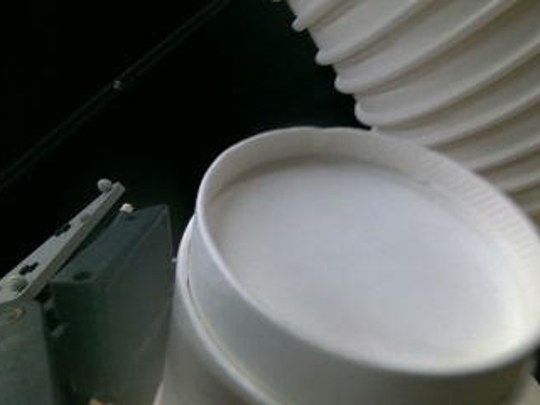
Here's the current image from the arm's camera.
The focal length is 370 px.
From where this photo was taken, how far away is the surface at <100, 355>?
Somewhere near 68mm.
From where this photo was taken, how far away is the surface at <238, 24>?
Somewhere near 1174mm.
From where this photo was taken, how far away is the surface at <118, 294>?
Somewhere near 70mm.
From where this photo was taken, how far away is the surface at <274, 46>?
Somewhere near 1161mm.
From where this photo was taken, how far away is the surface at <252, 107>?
Somewhere near 1225mm.
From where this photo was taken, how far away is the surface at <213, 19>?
Somewhere near 1194mm.
